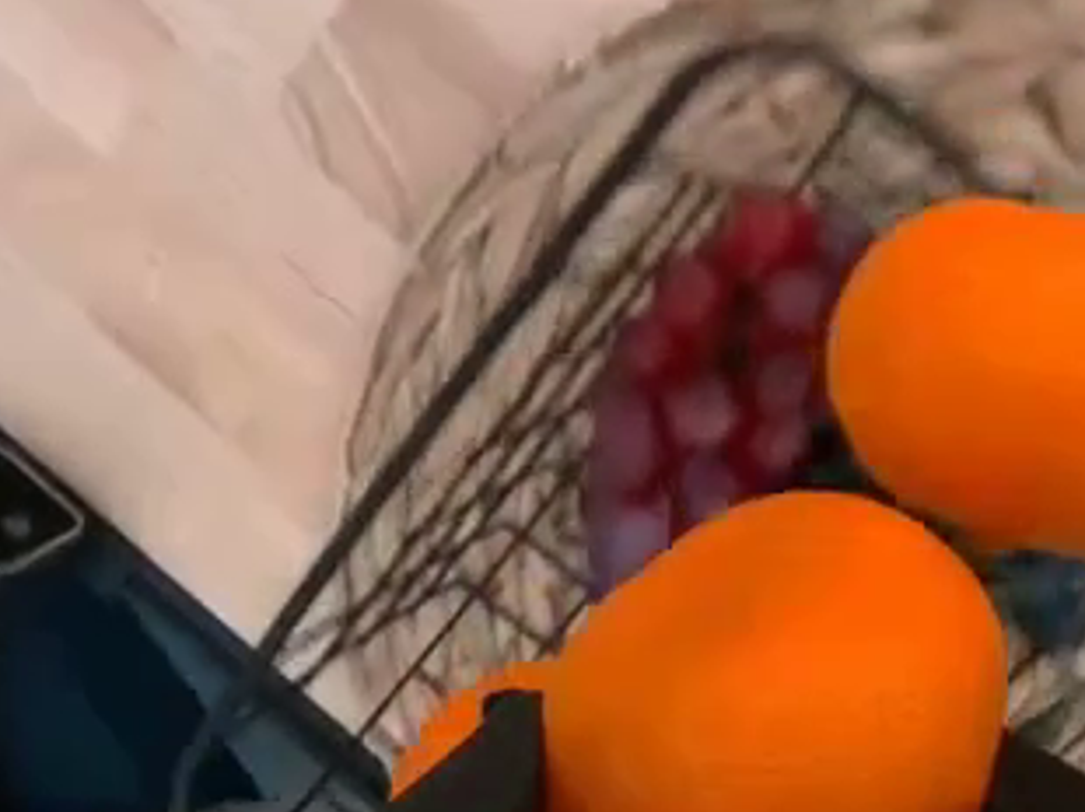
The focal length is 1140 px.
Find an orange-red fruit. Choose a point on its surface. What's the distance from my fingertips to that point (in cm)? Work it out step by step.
Where the fingertips would meet: pixel (747, 739), depth ~ 10.9 cm
Orange-red fruit: pixel (771, 691), depth ~ 8.0 cm
Forward = object depth - fingertip depth = 8.0 - 10.9 = -2.9 cm
Right of the fingertips ~ -0.1 cm
Down from the fingertips ~ -0.8 cm
Straight-line distance = sqrt(forward**2 + right**2 + down**2) = sqrt((-2.9)**2 + (-0.1)**2 + (-0.8)**2) = 3.0 cm
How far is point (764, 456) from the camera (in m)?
0.263
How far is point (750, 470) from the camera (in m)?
0.265
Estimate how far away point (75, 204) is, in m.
0.359
